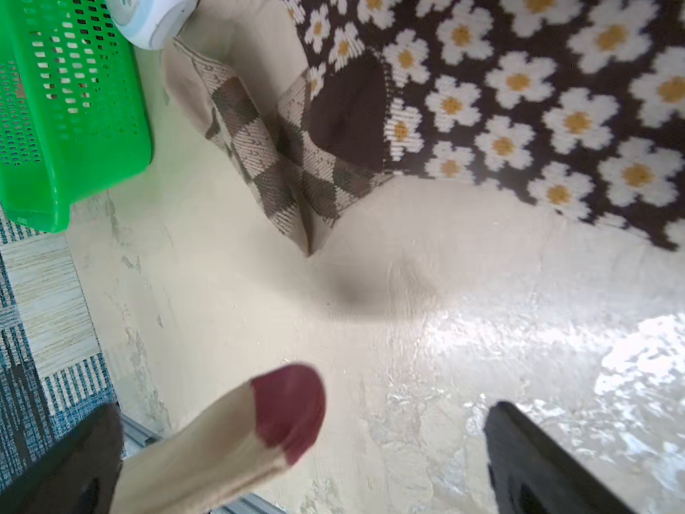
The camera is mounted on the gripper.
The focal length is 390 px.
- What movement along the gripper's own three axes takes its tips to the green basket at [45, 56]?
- Left: 19.1 cm, then up: 5.3 cm, then forward: 23.7 cm.
